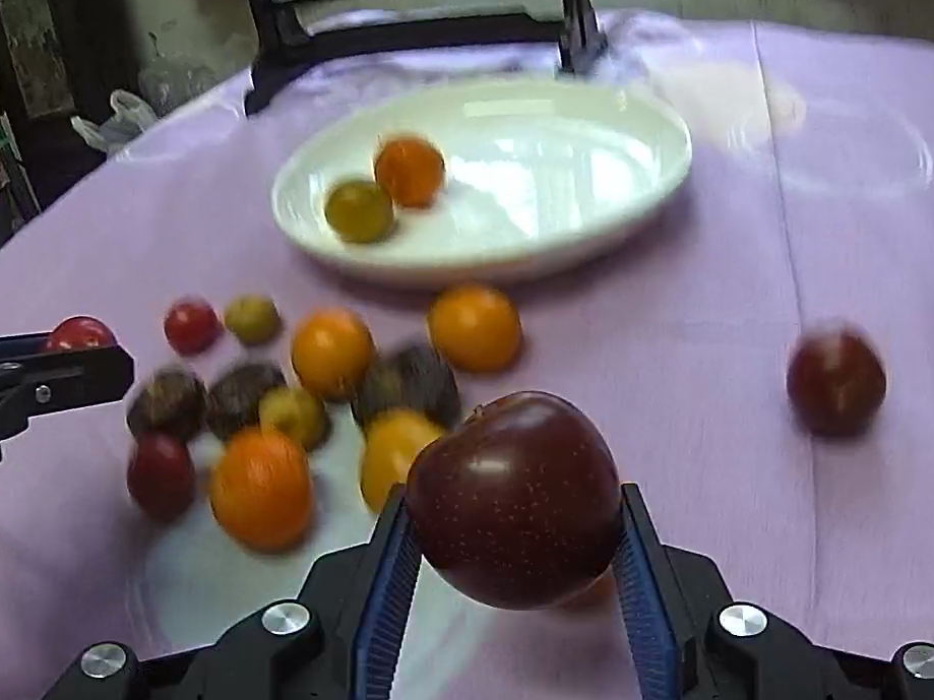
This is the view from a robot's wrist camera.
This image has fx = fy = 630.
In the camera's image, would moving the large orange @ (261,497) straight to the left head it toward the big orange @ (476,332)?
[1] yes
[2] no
2
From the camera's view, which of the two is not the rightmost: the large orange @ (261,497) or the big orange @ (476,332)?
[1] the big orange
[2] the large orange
2
